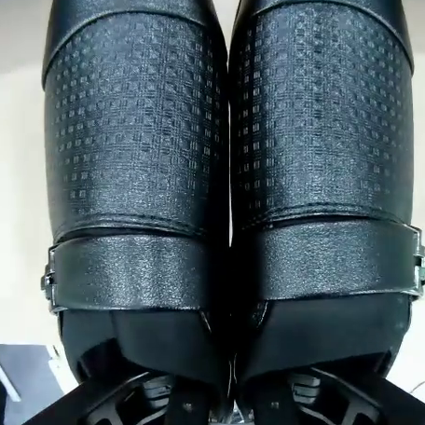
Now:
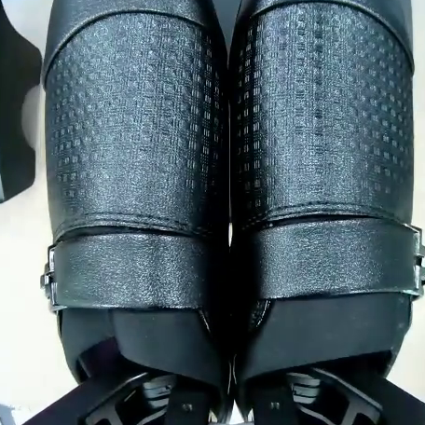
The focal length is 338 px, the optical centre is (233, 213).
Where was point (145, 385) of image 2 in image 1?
moved
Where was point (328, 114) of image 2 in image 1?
moved
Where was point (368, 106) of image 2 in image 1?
moved
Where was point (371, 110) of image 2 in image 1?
moved
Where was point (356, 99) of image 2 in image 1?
moved
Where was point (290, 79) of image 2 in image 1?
moved
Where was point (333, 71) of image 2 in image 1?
moved
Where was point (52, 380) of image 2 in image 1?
hidden
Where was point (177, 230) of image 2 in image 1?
moved
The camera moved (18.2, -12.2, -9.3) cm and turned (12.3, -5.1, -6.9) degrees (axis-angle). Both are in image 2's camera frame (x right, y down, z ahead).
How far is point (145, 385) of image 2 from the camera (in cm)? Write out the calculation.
In image 1: it moved, so can't triangulate
Depth ≈ 9.2 cm
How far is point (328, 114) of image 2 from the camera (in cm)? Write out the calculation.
In image 1: it moved, so can't triangulate
Depth ≈ 9.3 cm
